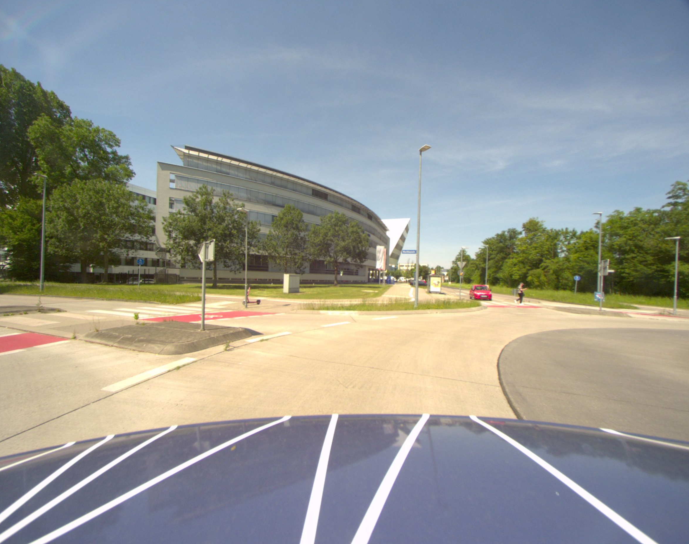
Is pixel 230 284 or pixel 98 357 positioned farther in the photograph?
pixel 230 284

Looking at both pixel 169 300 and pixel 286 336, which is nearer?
pixel 286 336

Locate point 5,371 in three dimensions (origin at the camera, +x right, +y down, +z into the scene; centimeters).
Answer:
(-600, 176, 448)

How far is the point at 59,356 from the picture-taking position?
17.6 feet

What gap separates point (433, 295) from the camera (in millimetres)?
32341

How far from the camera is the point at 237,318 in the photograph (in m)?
11.3

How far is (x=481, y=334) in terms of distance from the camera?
30.0ft

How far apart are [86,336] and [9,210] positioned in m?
44.0

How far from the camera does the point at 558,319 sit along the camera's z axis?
1451cm

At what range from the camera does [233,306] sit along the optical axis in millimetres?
15156

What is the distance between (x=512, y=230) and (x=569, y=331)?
7795 centimetres

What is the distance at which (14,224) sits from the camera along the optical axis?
1219 inches

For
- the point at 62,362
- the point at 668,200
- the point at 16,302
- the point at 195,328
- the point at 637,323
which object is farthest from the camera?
the point at 668,200

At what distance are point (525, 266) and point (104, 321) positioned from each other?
71.9 metres

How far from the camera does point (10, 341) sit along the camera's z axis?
6.45 metres

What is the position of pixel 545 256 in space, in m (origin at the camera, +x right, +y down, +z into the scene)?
(41.51, -3.22, 57.41)

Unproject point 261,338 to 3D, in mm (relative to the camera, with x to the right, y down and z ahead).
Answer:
(-2346, 1865, 7404)

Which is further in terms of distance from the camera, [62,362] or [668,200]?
[668,200]

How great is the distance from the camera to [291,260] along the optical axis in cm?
3799

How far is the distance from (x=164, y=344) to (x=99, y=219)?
36353mm

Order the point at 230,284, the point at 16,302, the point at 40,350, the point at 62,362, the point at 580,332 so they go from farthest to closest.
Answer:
the point at 230,284 > the point at 16,302 > the point at 580,332 > the point at 40,350 > the point at 62,362

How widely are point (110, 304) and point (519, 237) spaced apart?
293ft

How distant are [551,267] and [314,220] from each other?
144 feet
